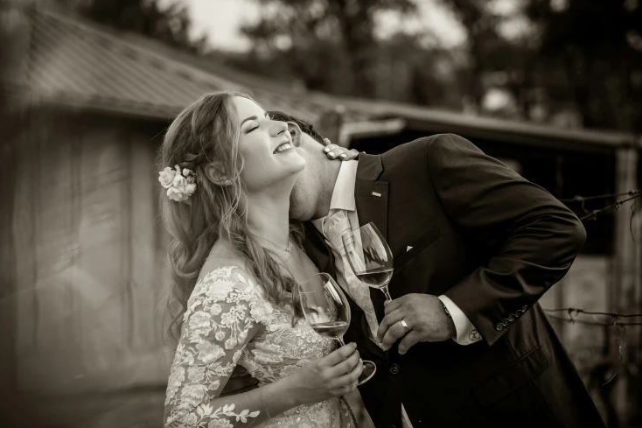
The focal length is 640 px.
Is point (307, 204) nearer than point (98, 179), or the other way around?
point (307, 204)

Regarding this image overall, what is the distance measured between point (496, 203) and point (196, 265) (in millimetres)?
1197

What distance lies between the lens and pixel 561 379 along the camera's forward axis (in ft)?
7.66

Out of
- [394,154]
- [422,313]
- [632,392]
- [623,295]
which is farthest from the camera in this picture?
[623,295]

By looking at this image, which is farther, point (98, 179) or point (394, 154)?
point (98, 179)

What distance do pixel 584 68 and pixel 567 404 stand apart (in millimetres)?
17994

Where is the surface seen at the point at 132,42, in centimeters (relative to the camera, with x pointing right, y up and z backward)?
(-321, 292, -1095)

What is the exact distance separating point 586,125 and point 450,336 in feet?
65.4

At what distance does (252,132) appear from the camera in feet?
8.31

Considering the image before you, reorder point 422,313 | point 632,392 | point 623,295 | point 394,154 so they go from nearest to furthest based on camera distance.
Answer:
point 422,313
point 394,154
point 632,392
point 623,295

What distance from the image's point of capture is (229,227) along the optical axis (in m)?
2.53

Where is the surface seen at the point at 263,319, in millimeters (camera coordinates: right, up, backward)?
(-206, -381, -2306)

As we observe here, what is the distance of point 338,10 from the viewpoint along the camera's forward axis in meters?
22.2

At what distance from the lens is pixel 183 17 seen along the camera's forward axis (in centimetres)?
1720

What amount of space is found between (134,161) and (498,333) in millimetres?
6361

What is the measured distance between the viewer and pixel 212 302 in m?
2.23

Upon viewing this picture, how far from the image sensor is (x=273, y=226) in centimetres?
266

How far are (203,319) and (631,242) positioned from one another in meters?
5.45

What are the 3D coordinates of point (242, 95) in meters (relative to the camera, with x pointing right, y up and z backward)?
(-0.32, 0.49, -2.65)

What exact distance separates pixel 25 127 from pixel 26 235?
0.84 meters

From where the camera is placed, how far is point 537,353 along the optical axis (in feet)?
7.56

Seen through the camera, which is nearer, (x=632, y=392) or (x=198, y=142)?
(x=198, y=142)

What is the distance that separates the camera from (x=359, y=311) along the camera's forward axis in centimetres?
249
